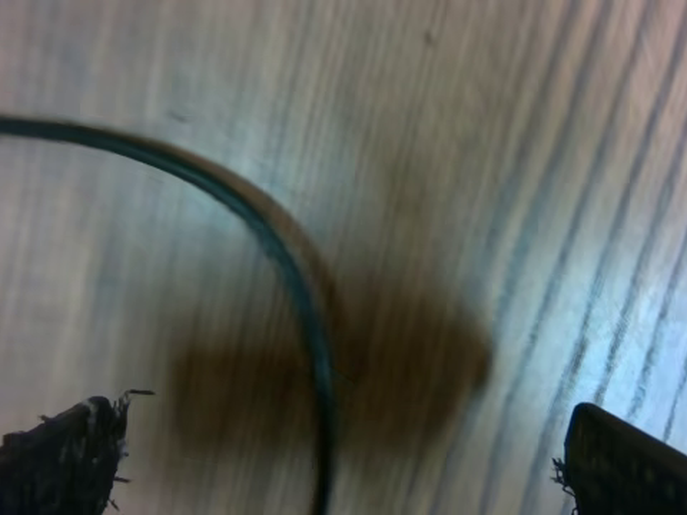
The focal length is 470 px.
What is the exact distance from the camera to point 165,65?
0.373 feet

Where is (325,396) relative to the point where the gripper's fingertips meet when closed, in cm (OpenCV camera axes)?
(-0.6, 0.3, 3.0)

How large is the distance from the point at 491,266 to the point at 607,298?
3.1 cm

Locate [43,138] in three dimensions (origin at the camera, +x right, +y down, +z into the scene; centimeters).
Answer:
(-7.5, -3.0, 11.7)

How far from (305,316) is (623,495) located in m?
0.077

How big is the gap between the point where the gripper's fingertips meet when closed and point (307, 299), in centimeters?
3.7

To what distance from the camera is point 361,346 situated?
12.3cm

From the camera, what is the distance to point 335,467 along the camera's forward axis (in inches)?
5.04

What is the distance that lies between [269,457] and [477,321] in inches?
2.66

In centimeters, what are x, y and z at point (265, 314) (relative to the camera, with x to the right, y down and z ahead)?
(-2.0, 1.5, 12.2)

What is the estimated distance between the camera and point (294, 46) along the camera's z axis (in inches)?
4.41

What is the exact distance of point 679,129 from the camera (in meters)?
0.112

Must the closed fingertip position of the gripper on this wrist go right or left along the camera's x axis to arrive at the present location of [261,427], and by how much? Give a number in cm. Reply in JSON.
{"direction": "left", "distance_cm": 2.4}

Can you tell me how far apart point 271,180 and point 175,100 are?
0.031 m

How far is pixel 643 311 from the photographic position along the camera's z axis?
118 millimetres

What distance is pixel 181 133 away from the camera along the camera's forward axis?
0.381 feet

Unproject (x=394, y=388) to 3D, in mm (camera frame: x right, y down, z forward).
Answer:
(14, 35, 124)

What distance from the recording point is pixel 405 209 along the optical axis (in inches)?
4.61

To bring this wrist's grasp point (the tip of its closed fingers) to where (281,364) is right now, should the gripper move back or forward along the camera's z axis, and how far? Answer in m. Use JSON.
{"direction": "forward", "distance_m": 0.029}

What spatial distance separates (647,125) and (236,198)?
0.103 metres

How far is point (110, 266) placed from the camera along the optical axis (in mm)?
122

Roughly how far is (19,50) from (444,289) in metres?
0.122
